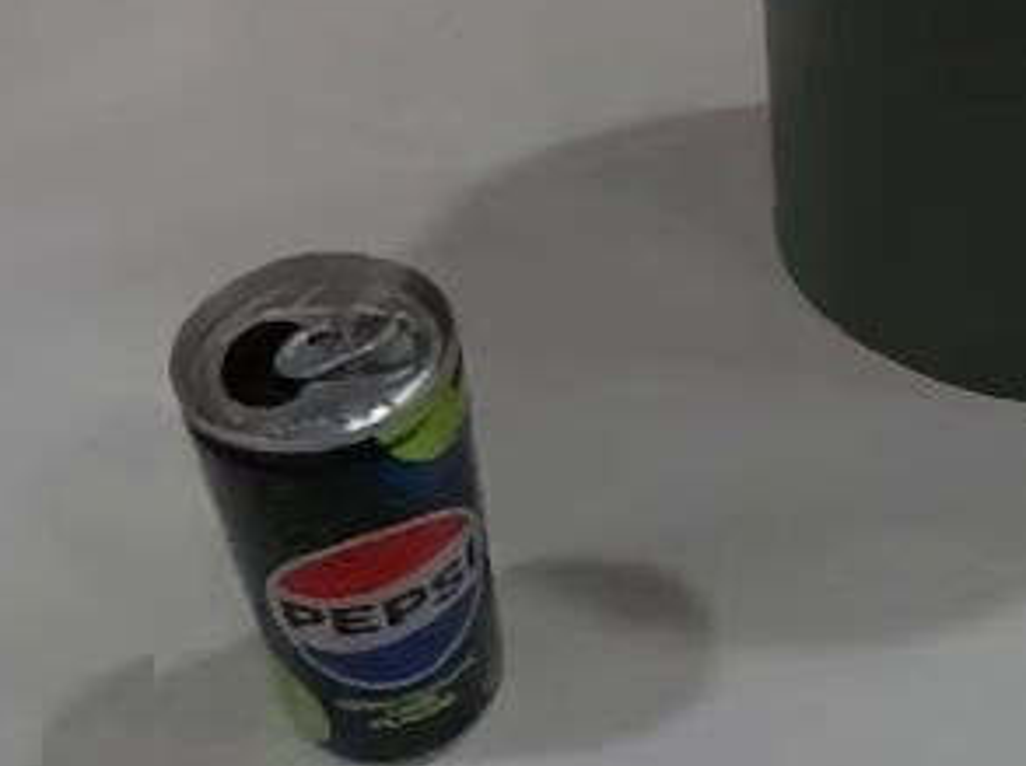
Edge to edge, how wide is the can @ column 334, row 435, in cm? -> Roughly 4.8 centimeters.
